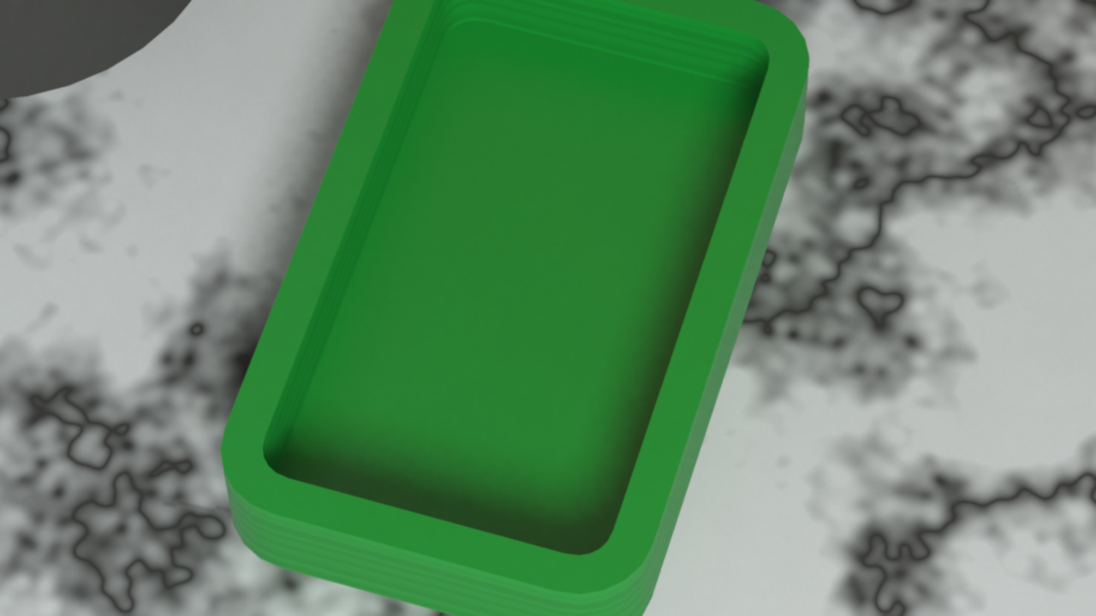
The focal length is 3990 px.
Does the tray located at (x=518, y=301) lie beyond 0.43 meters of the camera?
Yes

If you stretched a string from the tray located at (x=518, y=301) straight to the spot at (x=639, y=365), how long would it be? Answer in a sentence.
The distance is about 0.024 meters.

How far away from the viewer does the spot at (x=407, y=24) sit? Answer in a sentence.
The camera is 0.699 meters from the spot at (x=407, y=24).

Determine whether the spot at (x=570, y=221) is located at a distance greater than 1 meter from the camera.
No

